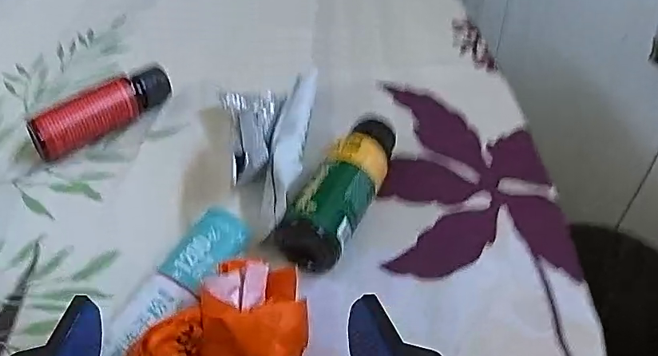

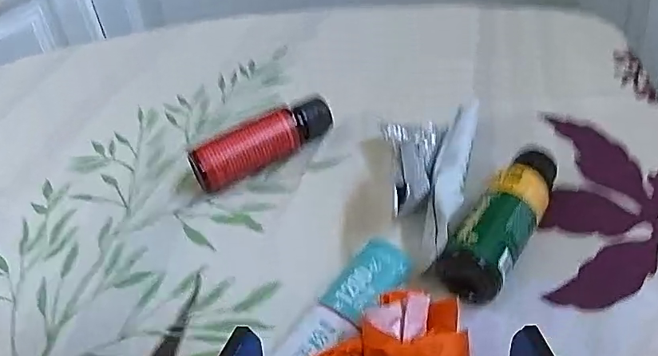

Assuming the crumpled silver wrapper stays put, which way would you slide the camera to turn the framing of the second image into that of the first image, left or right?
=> Right.
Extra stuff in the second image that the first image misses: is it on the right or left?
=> Left.
